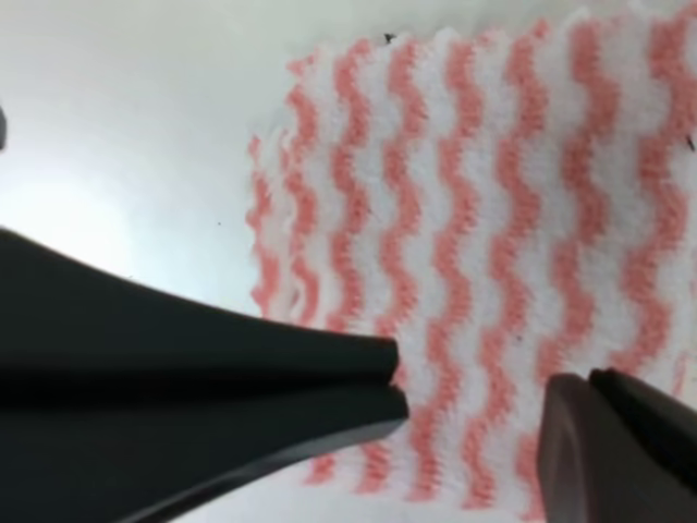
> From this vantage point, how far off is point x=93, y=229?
0.238 metres
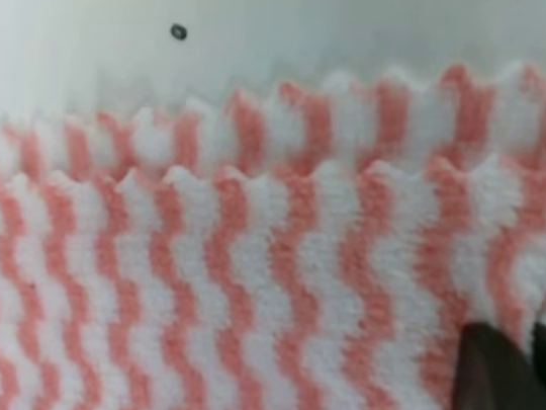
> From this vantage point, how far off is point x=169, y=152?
0.150 metres
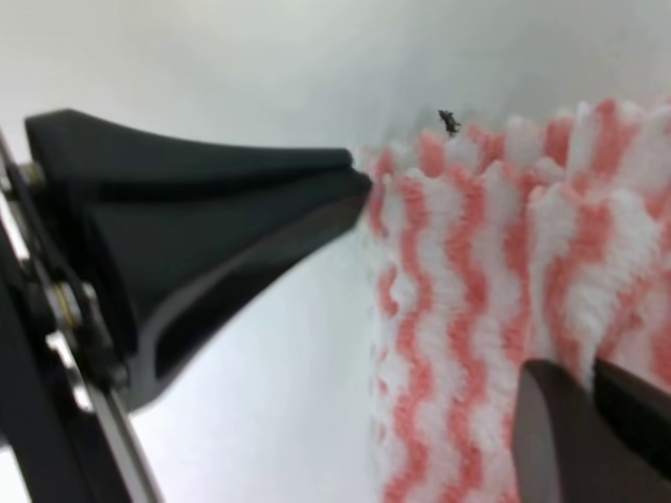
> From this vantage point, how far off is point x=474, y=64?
0.156 metres
